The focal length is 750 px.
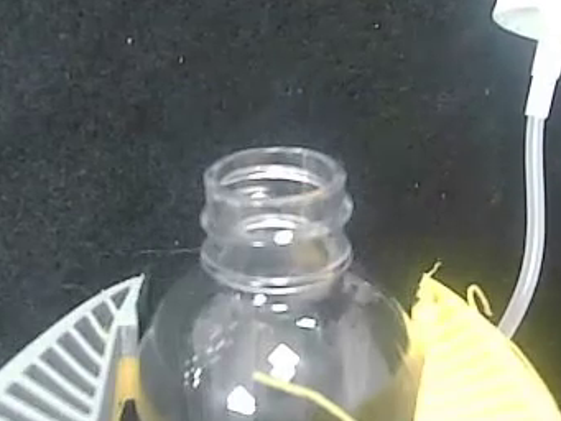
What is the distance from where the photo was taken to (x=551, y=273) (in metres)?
0.159

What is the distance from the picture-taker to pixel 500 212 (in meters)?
0.158

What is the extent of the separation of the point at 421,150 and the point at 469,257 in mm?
25

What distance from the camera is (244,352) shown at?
0.351 ft

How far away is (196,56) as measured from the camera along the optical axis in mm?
157

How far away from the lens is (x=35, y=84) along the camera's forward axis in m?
0.157

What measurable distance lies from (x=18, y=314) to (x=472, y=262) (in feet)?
0.321

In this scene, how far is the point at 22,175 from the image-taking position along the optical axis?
159mm

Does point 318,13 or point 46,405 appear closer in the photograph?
point 46,405

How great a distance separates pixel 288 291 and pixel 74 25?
8.2cm

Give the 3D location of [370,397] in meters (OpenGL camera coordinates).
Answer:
(0.013, -0.026, -0.106)

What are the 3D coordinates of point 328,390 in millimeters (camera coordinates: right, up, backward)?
(7, -25, -105)

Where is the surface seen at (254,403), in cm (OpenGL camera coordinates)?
(-0.4, -2.7, -10.4)

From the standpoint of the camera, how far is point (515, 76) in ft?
0.513

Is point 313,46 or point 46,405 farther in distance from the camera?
point 313,46

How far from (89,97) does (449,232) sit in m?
0.081

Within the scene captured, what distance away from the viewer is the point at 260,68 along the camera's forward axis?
6.17 inches

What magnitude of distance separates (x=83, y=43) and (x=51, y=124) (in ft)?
0.060

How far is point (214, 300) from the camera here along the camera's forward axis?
112 millimetres

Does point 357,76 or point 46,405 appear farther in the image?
point 357,76
